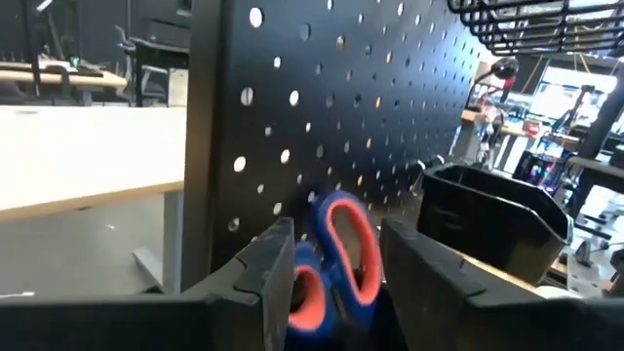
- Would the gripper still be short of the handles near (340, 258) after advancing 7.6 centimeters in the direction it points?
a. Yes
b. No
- b. No
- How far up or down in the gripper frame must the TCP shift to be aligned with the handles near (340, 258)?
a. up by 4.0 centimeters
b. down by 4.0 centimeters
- b. down by 4.0 centimeters
